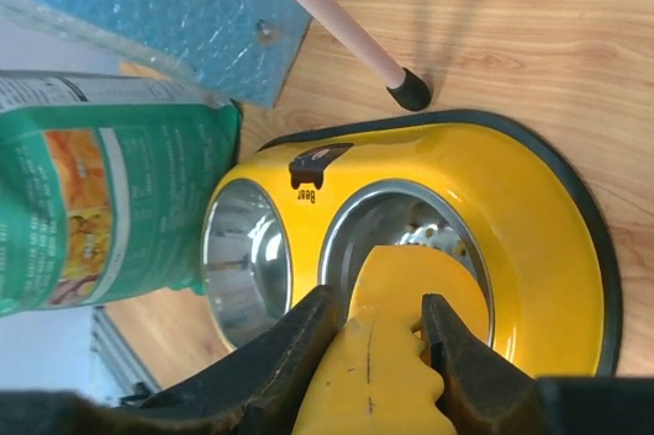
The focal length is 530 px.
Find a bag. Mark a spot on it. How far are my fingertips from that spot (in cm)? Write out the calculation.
Where the fingertips would meet: at (378, 301), depth ≈ 14.9 cm
Bag: at (53, 171), depth ≈ 35.1 cm
Forward = object depth - fingertip depth = 35.1 - 14.9 = 20.2 cm
Right of the fingertips ≈ -22.6 cm
Down from the fingertips ≈ -6.2 cm
Distance = √(forward² + right² + down²) = √(20.2² + (-22.6)² + (-6.2)²) = 30.9 cm
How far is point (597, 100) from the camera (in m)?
0.253
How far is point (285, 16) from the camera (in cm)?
39.4
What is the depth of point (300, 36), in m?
0.411
